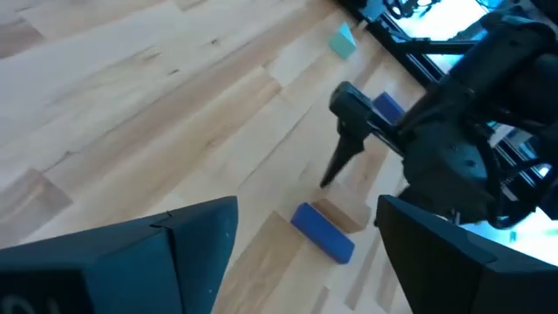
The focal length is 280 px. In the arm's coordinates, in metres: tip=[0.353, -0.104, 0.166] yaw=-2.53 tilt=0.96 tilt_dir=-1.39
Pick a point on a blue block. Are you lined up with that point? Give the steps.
Blue block: pixel (310, 222)
Where the gripper would land, going straight down: (192, 264)
Offset right in the picture ≈ 0.114 m
Offset up in the picture ≈ 0.048 m
Picture right, in the arm's axes = (cos(yaw), sin(yaw)) = (cos(-2.53), sin(-2.53)) = (-0.819, -0.574)
Picture up, in the arm's axes = (-sin(yaw), cos(yaw)) = (0.574, -0.819)
Move = offset right × picture right + offset up × picture up = 0.114 × (-0.819, -0.574) + 0.048 × (0.574, -0.819) = (-0.066, -0.105) m
Target = tip + move = (0.353, -0.104) + (-0.066, -0.105) = (0.287, -0.209) m
Distance to move = √((-0.066)² + (-0.105)²) = 0.124 m
Lined up (within 0.02 m)? 0.124 ≥ 0.02, so no
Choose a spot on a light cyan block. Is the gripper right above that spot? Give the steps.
Light cyan block: pixel (342, 40)
Where the gripper would land, going straight down: (192, 264)
Offset right in the picture ≈ 0.185 m
Offset up in the picture ≈ 0.360 m
Picture right, in the arm's axes = (cos(yaw), sin(yaw)) = (cos(-2.53), sin(-2.53)) = (-0.819, -0.574)
Picture up, in the arm's axes = (-sin(yaw), cos(yaw)) = (0.574, -0.819)
Move = offset right × picture right + offset up × picture up = 0.185 × (-0.819, -0.574) + 0.360 × (0.574, -0.819) = (0.055, -0.401) m
Target = tip + move = (0.353, -0.104) + (0.055, -0.401) = (0.408, -0.505) m
Distance to move = √(0.055² + (-0.401)²) = 0.405 m
Lined up (within 0.02 m)? 0.405 ≥ 0.02, so no
